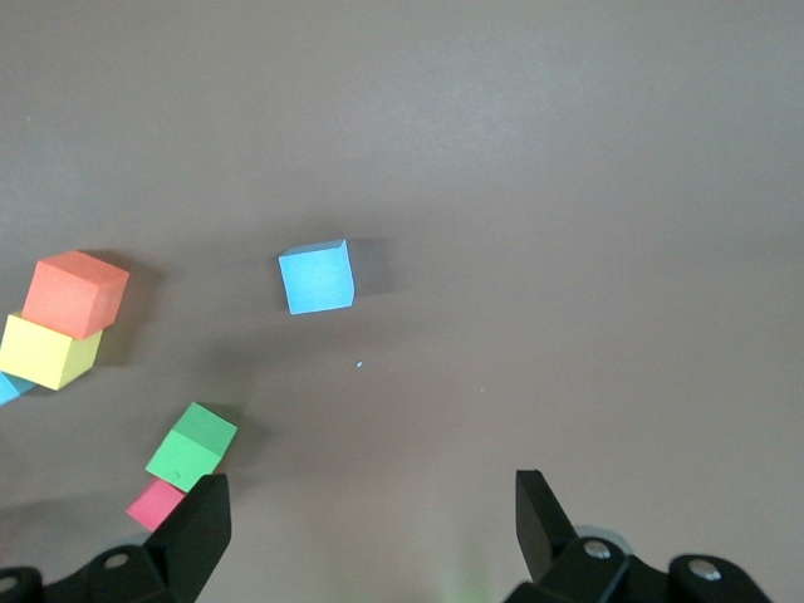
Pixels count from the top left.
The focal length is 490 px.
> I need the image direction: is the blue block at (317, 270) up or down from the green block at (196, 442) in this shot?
up
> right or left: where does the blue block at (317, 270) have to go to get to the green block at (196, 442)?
left
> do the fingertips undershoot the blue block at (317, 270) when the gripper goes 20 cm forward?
yes
